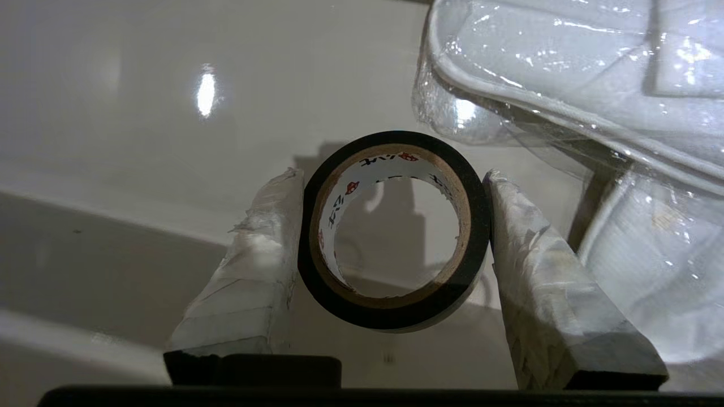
<question>Estimate, in the real 3D scene, the distance from the surface at (675,288) to the black tape roll at pixel (393,232).</question>
<answer>about 0.192 m</answer>
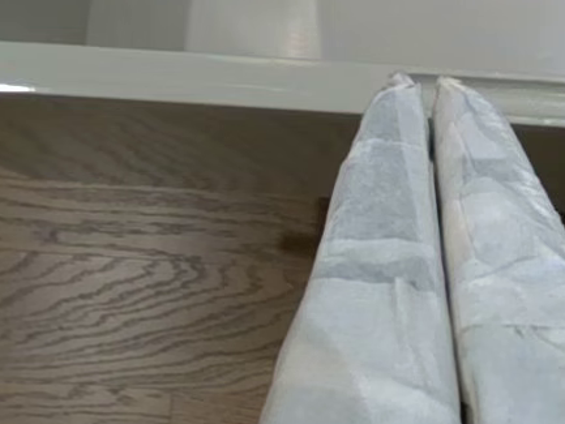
<question>Estimate, in the real 3D scene, the distance from the surface at (77,12) to the surface at (390,0).</question>
<answer>about 0.189 m</answer>
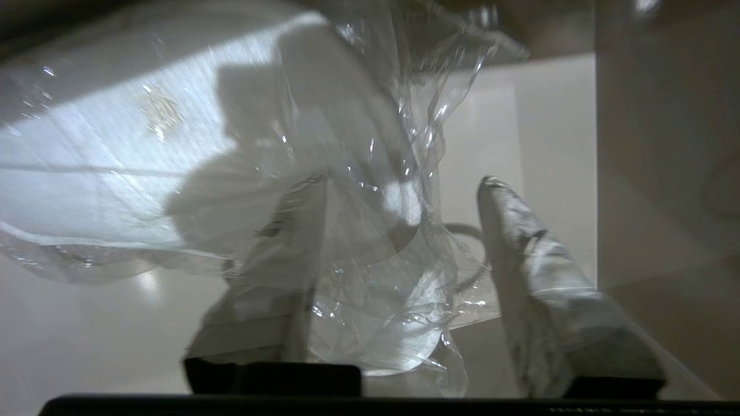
<question>Estimate, in the real 3D scene, the distance from the surface at (543,185) to the surface at (110,281).</question>
<answer>about 0.324 m</answer>
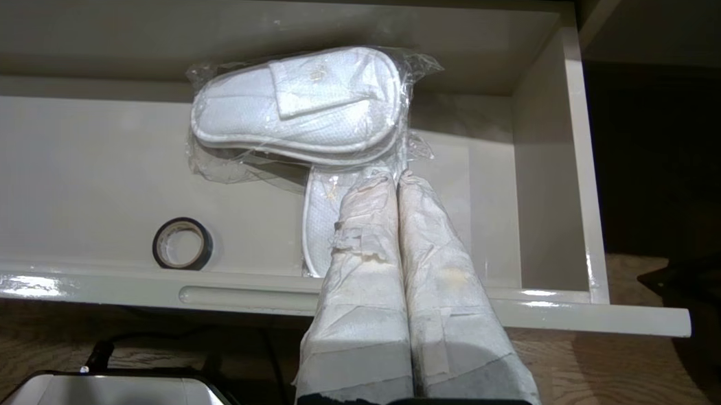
<question>Estimate, in the real 3D scene, the distance from the slippers at pixel (296,106) to the surface at (240,68).</question>
<answer>about 0.110 m</answer>
